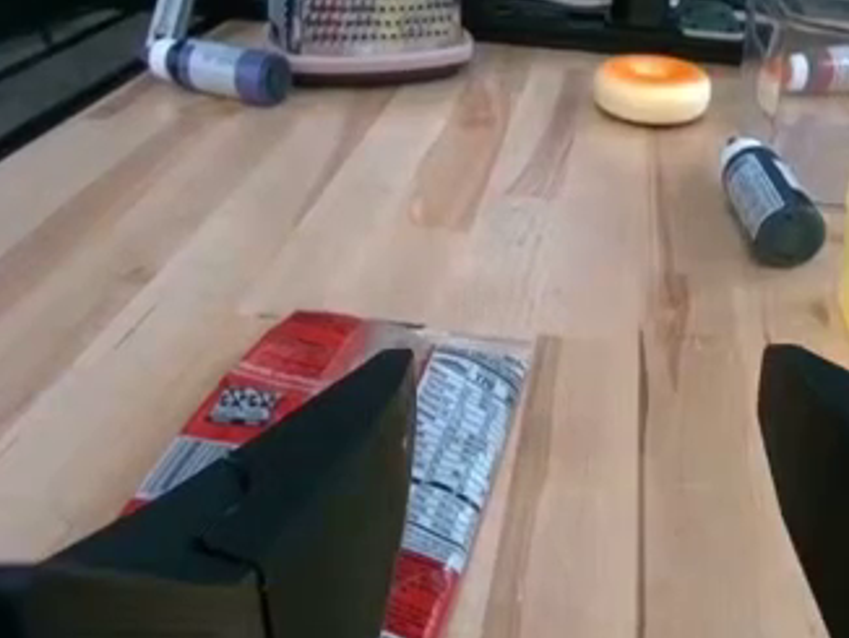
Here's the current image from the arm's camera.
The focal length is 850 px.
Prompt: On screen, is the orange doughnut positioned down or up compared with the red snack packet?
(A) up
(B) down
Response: A

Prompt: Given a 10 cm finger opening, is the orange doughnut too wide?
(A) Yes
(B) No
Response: B

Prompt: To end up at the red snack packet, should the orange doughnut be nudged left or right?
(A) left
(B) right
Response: A

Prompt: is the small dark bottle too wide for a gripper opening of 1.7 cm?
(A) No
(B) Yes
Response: B

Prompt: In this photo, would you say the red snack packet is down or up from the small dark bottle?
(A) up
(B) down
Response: B

